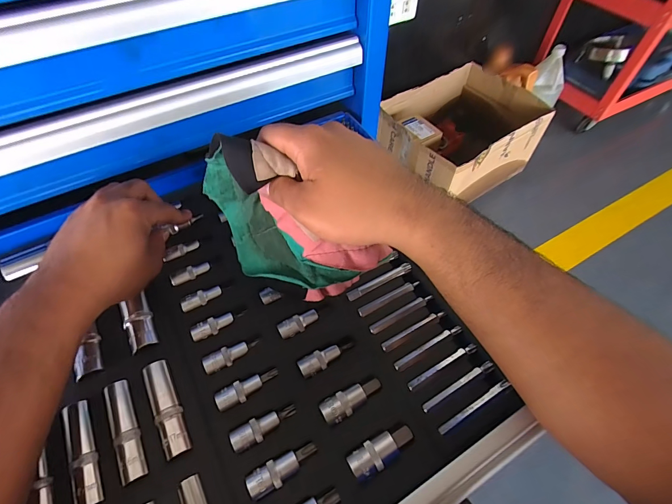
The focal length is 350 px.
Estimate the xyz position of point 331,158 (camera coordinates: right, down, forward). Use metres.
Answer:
(-0.003, -0.060, 0.222)

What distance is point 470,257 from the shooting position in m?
0.209

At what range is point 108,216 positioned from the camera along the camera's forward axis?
286 millimetres

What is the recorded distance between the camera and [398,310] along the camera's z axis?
32.6cm

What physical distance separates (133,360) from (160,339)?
0.026m

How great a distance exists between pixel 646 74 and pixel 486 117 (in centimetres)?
64.4

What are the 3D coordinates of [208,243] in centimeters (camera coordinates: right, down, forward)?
(-13.7, -0.9, 37.4)

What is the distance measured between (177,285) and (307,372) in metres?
0.155

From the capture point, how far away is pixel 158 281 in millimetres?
344

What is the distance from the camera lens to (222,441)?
0.264 metres

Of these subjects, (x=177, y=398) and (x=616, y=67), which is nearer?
(x=177, y=398)

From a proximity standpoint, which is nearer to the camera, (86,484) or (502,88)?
(86,484)

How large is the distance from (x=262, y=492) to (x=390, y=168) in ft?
0.793

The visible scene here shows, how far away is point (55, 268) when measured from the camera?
0.260 meters

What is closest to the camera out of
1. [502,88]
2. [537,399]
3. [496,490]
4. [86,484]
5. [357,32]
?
[537,399]

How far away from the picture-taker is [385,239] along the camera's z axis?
0.224m

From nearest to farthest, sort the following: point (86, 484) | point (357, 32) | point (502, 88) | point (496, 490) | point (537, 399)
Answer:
point (537, 399) < point (86, 484) < point (357, 32) < point (496, 490) < point (502, 88)

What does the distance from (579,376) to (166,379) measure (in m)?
0.296

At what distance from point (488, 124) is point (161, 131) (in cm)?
115.8

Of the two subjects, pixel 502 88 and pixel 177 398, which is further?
pixel 502 88

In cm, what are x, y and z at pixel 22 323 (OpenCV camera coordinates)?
(-20.9, 4.7, 23.3)

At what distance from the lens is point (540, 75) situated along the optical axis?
126.6 cm

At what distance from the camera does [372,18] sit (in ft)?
1.258
